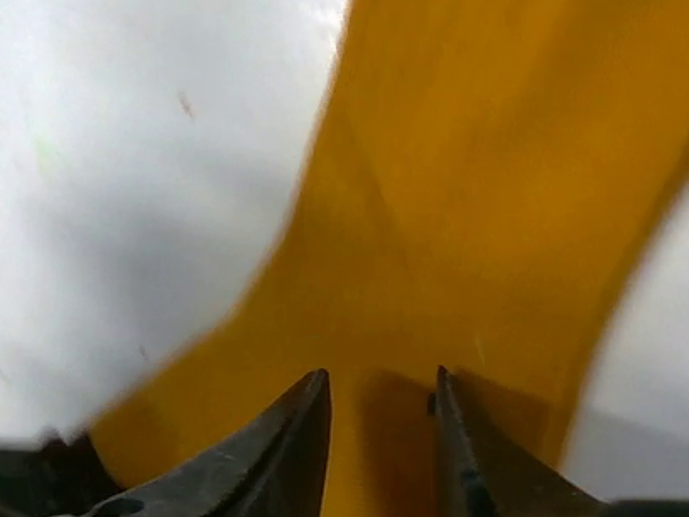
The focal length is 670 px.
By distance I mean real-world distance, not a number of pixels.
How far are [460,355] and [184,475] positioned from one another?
0.073 metres

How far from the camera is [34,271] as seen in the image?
0.745 feet

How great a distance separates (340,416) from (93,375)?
9.5 centimetres

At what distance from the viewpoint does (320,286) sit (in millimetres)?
163

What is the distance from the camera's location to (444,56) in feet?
0.453

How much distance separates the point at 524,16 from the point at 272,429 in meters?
0.090

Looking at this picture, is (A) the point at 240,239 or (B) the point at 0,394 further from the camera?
(B) the point at 0,394

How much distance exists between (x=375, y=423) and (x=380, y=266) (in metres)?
0.038

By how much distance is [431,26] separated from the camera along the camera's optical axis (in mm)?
139

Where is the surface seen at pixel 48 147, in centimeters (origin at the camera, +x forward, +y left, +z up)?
(21.5, 9.1, 3.4)

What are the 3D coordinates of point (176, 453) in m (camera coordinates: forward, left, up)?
(0.192, 0.048, -0.056)

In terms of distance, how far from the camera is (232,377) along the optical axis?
0.182 m

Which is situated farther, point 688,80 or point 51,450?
point 51,450

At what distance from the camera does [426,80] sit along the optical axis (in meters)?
0.141

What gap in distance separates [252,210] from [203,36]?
0.046m

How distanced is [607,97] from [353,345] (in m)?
0.079

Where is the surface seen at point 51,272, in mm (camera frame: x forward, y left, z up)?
(222, 94, -5)

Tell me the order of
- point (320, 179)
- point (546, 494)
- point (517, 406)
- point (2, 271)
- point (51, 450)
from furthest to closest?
point (2, 271)
point (51, 450)
point (320, 179)
point (517, 406)
point (546, 494)

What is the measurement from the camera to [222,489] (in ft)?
0.272

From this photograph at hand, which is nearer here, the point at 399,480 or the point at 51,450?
the point at 399,480

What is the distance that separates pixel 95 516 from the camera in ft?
0.240

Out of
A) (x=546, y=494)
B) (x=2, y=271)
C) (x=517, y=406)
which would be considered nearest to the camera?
(x=546, y=494)

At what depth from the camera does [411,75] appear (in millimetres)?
143
